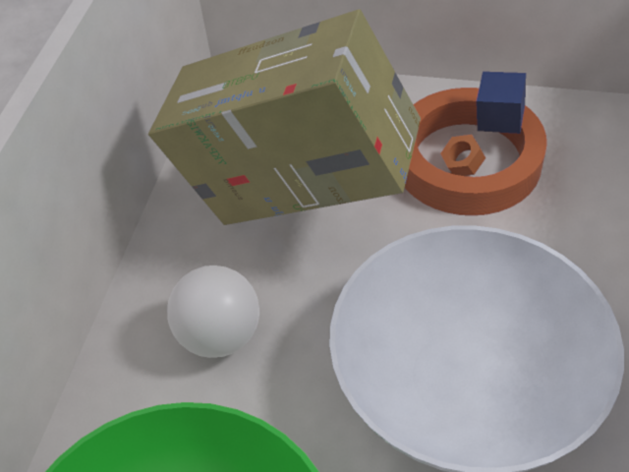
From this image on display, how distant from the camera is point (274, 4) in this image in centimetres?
65.1

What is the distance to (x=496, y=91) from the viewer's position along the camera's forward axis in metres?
0.580

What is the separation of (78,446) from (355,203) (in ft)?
0.863

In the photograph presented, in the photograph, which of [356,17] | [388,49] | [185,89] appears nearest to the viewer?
[356,17]

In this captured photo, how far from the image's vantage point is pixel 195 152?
500mm

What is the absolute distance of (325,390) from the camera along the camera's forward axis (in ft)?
1.657

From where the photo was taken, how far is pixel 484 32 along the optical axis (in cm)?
63.1

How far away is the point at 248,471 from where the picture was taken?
1.477 ft

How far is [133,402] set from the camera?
50.8 centimetres

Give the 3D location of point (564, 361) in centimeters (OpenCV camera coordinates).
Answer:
(14.5, 7.3, 49.1)

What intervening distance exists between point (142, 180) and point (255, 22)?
6.66 inches

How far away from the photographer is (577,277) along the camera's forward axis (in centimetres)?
48.8

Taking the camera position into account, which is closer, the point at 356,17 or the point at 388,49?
the point at 356,17

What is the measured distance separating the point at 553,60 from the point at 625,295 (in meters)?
0.200

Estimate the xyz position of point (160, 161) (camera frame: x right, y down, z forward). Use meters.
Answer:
(-0.117, -0.056, 0.626)

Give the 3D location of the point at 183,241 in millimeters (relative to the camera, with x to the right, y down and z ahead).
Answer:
(-93, 4, 585)

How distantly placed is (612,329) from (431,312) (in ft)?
0.358

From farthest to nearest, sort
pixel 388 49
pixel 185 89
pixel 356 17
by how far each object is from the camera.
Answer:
pixel 388 49
pixel 185 89
pixel 356 17

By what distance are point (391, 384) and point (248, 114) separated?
0.180m

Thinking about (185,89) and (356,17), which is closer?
(356,17)

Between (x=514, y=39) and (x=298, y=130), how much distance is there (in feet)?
0.807

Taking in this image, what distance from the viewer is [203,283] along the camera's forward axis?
0.491 meters

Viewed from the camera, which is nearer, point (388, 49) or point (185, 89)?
point (185, 89)
